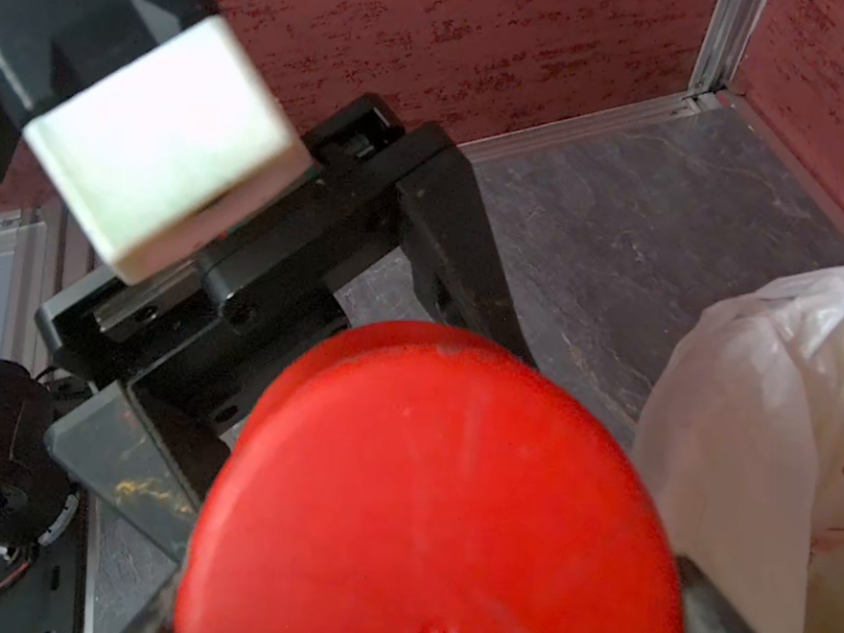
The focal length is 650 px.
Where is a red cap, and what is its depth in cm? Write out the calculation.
Pixel: (429, 598)
Edges: (186, 574), (675, 574)
Apparent span = 675 - 186 = 489 px
Real span ≈ 6.0 cm
Depth = focal length × real span / apparent span = 650 × 6.0 / 489 = 8.0 cm
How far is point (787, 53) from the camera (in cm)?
70.4
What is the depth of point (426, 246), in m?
0.179
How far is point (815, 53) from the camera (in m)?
0.667
